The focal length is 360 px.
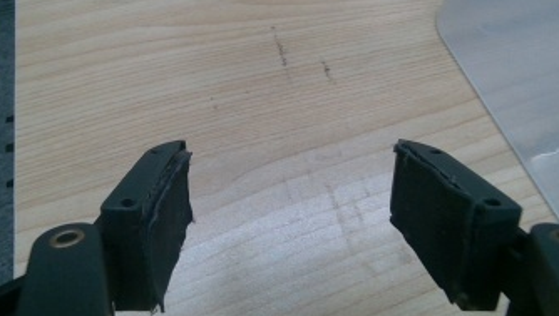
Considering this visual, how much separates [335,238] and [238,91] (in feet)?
0.29

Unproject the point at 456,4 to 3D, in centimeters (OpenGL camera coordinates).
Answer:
(9.1, 8.0, -19.1)

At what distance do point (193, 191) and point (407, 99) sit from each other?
11.9cm

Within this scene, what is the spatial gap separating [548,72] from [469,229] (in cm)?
11.7

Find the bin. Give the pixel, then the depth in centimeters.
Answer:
[534,54], 15.6 centimeters

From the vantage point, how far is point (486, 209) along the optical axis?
7.2cm

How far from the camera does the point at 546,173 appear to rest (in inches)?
6.94

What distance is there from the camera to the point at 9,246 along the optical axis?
2.418 ft

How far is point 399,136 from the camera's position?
18.4 cm

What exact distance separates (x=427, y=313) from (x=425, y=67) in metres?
0.12

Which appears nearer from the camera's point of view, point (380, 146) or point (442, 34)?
point (380, 146)

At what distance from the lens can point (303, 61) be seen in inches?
7.91

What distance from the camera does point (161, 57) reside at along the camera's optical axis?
20.0 cm

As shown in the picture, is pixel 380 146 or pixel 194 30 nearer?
pixel 380 146

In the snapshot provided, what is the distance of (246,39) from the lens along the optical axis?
206 millimetres

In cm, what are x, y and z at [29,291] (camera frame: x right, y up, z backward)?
(-3.8, -2.0, -5.2)

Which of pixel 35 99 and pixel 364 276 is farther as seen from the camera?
pixel 35 99

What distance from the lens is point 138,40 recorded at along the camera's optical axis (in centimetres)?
20.5
